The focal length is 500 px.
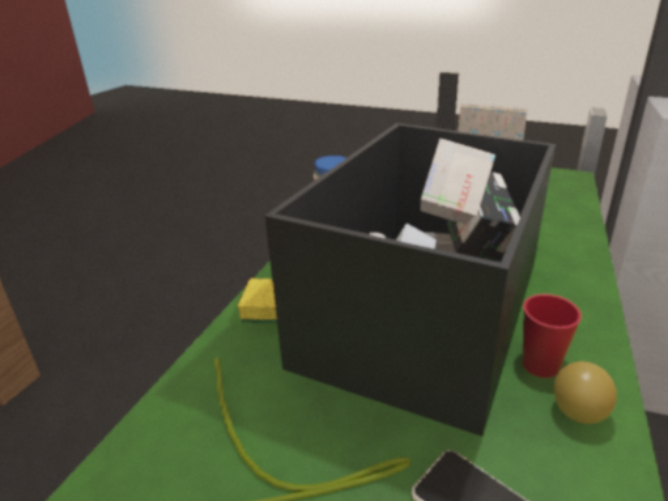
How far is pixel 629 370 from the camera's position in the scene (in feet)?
2.015

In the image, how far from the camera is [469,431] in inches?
21.74

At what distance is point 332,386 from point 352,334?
96 mm

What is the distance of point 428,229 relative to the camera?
2.917ft

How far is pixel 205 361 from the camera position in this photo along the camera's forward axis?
0.679 meters

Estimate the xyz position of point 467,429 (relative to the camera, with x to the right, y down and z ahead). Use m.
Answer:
(0.149, 0.200, 0.553)

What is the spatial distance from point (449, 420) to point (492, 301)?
0.176 meters

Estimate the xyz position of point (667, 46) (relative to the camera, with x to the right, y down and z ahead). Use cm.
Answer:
(95.2, -58.2, 130.8)

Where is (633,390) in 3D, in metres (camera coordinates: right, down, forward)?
(0.369, 0.173, 0.586)

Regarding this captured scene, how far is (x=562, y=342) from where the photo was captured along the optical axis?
0.575m

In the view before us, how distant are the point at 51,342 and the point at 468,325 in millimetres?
2123

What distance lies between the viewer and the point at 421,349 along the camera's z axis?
1.737 feet

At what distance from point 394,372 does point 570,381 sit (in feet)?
0.639

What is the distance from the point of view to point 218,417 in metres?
0.598

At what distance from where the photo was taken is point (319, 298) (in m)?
0.565

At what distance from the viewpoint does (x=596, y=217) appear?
976 mm

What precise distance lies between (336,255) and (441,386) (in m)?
0.183
